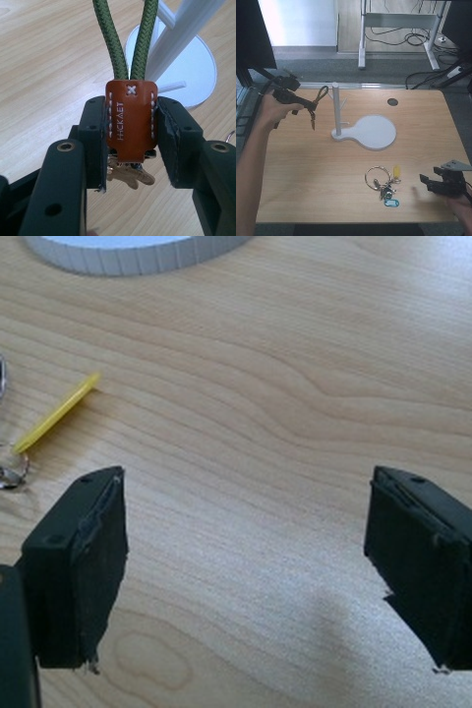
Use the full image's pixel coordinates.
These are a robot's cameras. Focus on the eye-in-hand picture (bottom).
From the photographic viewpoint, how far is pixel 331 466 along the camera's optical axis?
16.0 centimetres

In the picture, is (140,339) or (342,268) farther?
(342,268)

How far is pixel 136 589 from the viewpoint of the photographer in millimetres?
137

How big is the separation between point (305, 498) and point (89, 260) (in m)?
0.17

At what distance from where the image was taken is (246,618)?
0.431ft

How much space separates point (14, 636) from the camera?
0.05 m

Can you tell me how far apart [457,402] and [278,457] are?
0.08 meters

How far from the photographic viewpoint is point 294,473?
0.521ft

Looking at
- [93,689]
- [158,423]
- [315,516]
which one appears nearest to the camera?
[93,689]

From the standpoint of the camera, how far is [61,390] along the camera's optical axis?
0.605 feet

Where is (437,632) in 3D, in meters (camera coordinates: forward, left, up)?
(0.077, -0.035, -0.028)

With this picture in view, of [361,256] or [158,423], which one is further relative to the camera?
[361,256]

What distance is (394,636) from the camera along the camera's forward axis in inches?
5.05

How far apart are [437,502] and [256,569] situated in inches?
2.74

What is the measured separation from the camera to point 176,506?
0.15m

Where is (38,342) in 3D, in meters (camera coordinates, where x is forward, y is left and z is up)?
(0.201, 0.096, 0.063)
